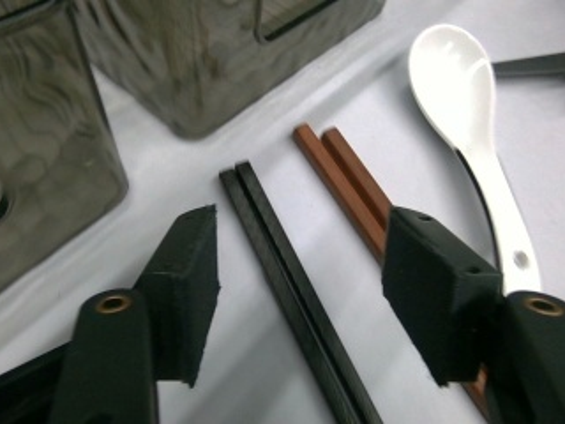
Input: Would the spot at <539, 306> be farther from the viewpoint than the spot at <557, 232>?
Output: No
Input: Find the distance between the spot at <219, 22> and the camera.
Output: Approx. 12.1 cm
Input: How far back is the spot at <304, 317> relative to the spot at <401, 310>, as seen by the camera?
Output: Approx. 3.9 cm
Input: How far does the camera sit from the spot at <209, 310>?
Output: Approx. 8.8 cm
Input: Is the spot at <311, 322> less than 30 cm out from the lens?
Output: Yes
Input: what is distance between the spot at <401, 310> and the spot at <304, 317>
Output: Approx. 4.6 cm
